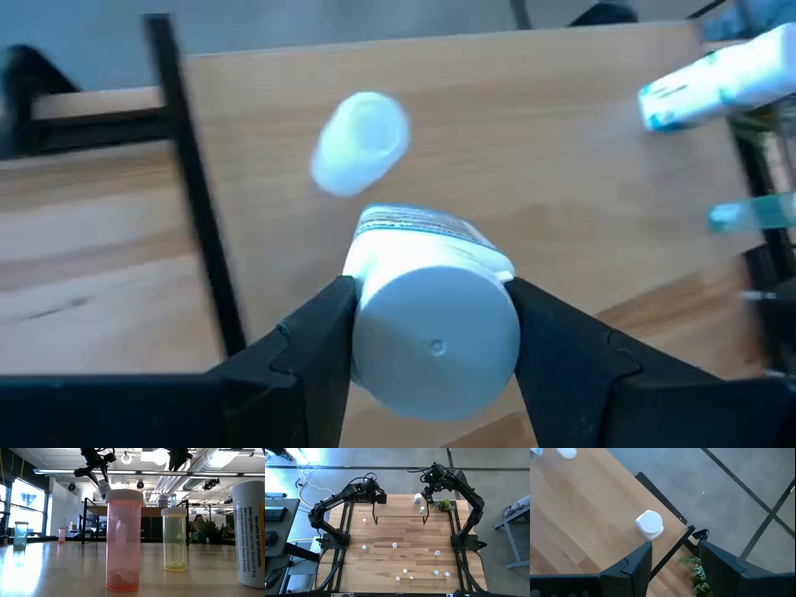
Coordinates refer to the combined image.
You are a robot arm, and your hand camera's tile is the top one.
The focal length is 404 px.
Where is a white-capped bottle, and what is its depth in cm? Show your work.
Pixel: (430, 310)
Opposite edges: (354, 316), (513, 304)
Apparent span = √((513 − 354)² + (316 − 304)²) = 159 px
Physical span ≈ 3.6 cm
Distance = focal length × physical span / apparent span = 404 × 3.6 / 159 = 9.1 cm
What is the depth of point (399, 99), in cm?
23.6
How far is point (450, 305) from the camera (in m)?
0.090
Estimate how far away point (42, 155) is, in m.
0.292
